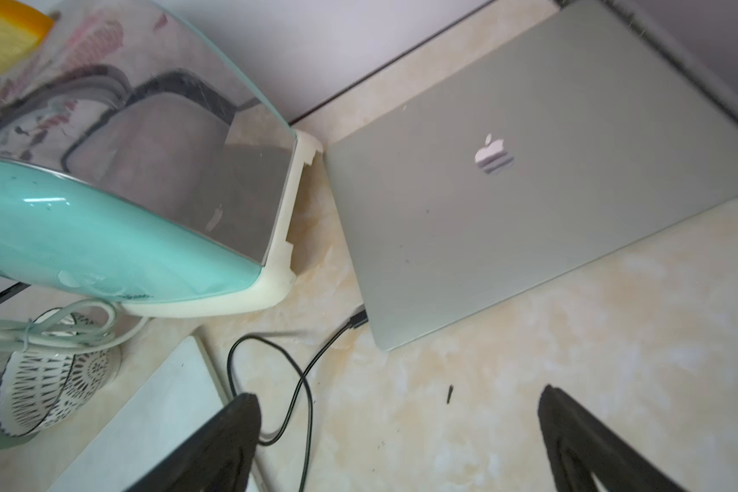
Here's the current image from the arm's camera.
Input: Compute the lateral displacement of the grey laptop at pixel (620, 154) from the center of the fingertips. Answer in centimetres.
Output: 18.0 centimeters to the right
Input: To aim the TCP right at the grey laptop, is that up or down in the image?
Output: Up
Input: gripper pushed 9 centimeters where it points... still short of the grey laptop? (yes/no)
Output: Yes
